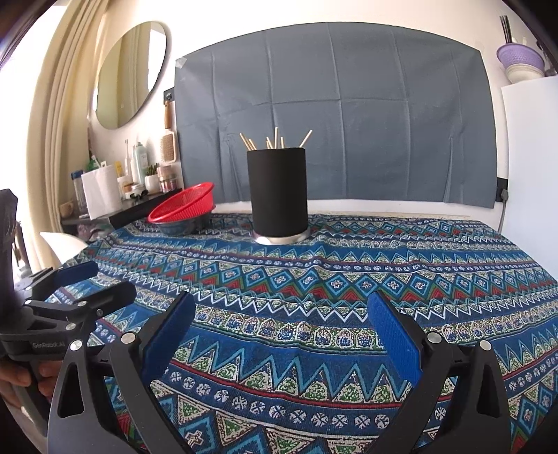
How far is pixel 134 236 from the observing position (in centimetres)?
47.5

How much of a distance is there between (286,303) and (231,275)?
9.7 centimetres

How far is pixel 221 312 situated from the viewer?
21.2 centimetres

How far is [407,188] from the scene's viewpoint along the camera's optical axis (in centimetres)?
55.6

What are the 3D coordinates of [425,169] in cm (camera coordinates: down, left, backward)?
(-19.2, -44.5, -51.8)

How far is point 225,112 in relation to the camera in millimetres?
612

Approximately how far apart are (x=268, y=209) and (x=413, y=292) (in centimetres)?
26.3

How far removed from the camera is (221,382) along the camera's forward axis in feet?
0.430

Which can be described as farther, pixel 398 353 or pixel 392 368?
pixel 392 368

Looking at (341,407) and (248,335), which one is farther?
(248,335)

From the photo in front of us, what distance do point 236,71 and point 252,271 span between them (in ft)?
2.133

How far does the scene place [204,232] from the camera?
1.521 feet

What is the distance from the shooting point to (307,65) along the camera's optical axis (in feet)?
1.633

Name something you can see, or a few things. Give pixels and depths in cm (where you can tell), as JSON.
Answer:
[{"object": "black cylindrical holder", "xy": [278, 194], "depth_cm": 35.7}, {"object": "red mesh basket", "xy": [183, 203]}]

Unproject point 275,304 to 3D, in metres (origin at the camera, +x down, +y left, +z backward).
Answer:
(0.077, 0.004, -0.222)

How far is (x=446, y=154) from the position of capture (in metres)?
0.477

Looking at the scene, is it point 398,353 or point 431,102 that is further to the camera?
point 431,102

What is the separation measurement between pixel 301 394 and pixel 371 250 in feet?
0.845
